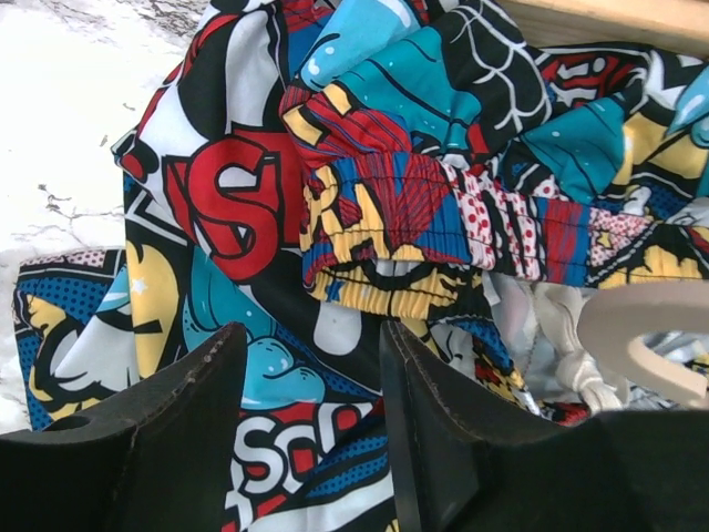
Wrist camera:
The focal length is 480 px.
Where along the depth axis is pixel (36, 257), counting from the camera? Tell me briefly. Somewhere near 21.9 cm.
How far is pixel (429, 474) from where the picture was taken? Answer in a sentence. Pixel (429, 474) sits about 7.8 cm away.
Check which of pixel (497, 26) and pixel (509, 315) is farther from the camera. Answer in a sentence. The more distant is pixel (509, 315).
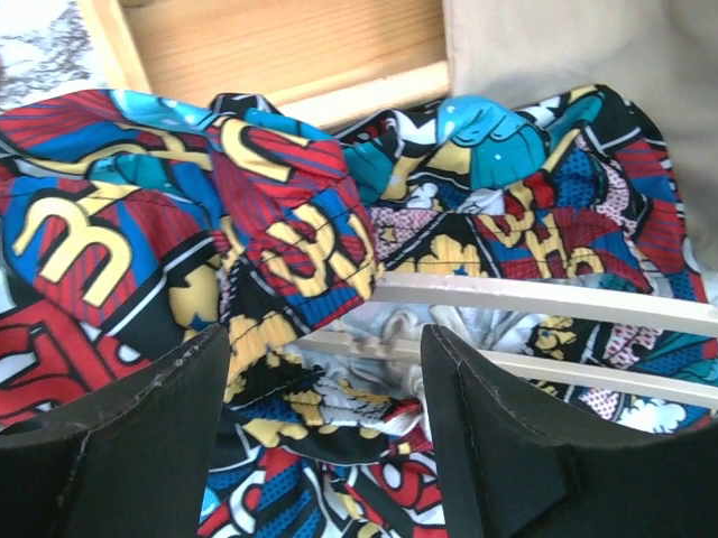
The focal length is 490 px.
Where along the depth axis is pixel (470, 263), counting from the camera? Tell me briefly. Somewhere near 27.8 cm.
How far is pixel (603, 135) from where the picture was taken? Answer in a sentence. Pixel (603, 135) sits about 26.9 cm away.
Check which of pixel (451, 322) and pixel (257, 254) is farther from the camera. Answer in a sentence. The more distant is pixel (451, 322).
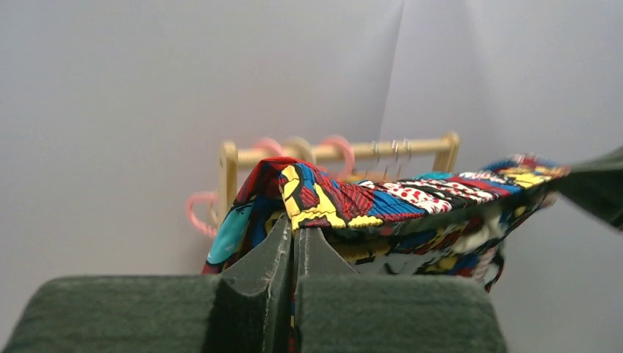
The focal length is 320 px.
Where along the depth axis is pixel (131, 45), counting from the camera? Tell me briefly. Somewhere near 60.9 cm.
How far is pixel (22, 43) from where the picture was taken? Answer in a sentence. Pixel (22, 43) sits about 52.5 cm away.
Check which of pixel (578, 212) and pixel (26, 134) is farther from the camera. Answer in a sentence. The more distant is pixel (578, 212).
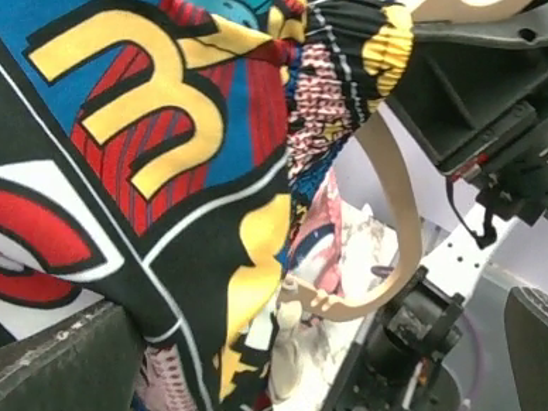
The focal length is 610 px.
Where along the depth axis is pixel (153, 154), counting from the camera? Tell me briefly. Somewhere near 14.6 cm.
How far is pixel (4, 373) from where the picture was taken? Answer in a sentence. Pixel (4, 373) sits about 9.6 cm away.
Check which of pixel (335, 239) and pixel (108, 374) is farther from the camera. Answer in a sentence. The more distant is pixel (335, 239).
